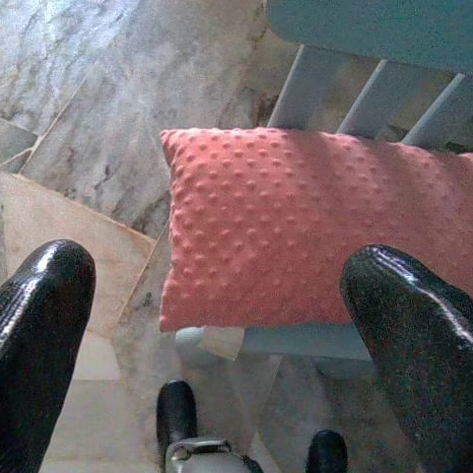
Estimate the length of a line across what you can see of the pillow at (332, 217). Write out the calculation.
Actual span ≈ 21.6 cm
Opposite edges: (331, 134), (334, 322)
Apparent span = √((334 - 331)² + (322 - 134)²) = 188 px
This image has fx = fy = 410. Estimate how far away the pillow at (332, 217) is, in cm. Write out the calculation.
Distance = focal length × actual span / apparent span = 410 × 21.6 / 188 = 47.1 cm
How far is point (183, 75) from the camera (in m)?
0.906
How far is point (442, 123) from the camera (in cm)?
47.6
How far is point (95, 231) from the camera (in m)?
0.764
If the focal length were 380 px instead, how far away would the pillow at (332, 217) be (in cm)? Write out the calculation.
Distance = focal length × actual span / apparent span = 380 × 21.6 / 188 = 43.7 cm
